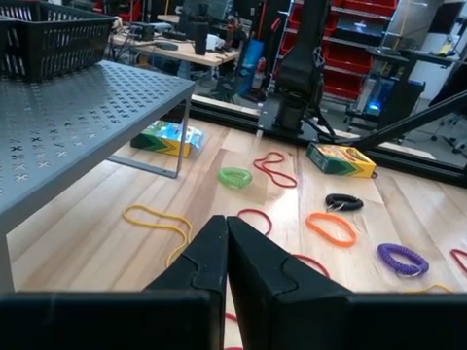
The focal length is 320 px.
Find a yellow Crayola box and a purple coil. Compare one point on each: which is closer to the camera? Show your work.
Yellow Crayola box: pixel (339, 159), depth ≈ 54.4 cm
Purple coil: pixel (386, 248), depth ≈ 38.0 cm
Depths: 38.0 < 54.4
Closer: purple coil
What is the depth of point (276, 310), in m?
0.058
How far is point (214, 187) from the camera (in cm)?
44.6
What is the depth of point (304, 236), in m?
0.380
